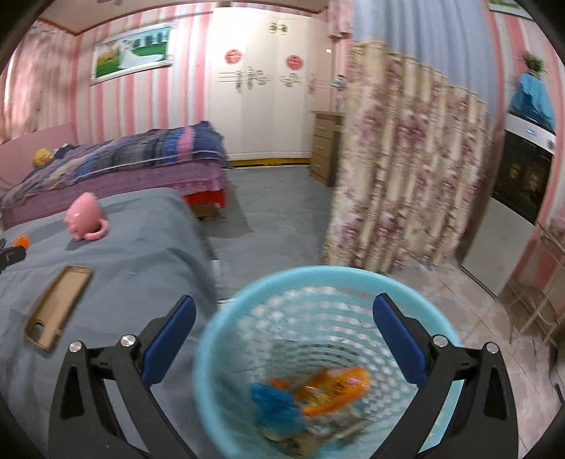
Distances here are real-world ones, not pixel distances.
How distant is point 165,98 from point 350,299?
325.9cm

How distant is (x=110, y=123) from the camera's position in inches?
81.75

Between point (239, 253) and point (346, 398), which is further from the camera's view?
point (239, 253)

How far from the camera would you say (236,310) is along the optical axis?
0.200 metres

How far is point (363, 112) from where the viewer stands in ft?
1.853

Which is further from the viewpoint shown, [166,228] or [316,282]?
[166,228]

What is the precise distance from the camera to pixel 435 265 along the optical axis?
955 millimetres

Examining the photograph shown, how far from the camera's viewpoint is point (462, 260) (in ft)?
3.463

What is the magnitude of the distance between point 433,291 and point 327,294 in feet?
3.173

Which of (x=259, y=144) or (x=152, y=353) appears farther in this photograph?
(x=259, y=144)

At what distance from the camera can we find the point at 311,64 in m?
2.150

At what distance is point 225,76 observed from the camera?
1.949 meters

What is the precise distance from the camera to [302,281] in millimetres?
253

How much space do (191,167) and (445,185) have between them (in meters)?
1.294

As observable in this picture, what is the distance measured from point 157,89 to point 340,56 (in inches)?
98.19

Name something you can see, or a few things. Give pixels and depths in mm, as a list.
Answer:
- orange wrapper [332, 388]: 248 mm

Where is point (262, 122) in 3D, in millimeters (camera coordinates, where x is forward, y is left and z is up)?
(2379, 246, 1317)

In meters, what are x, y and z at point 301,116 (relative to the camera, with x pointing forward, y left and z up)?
(2.487, -0.233, 1.468)
